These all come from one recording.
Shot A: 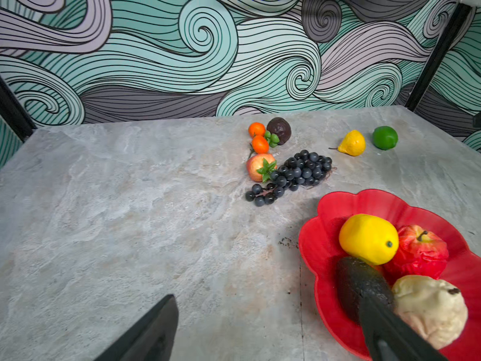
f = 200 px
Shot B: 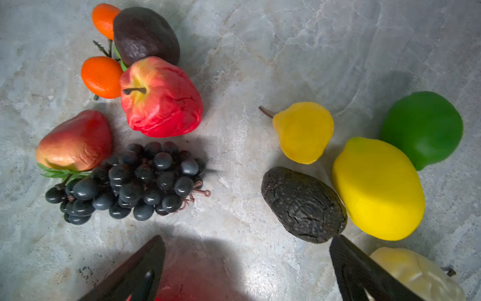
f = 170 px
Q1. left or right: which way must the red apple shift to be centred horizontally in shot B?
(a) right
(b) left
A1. (a)

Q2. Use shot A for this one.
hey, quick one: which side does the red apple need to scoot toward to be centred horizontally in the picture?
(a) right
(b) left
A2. (b)

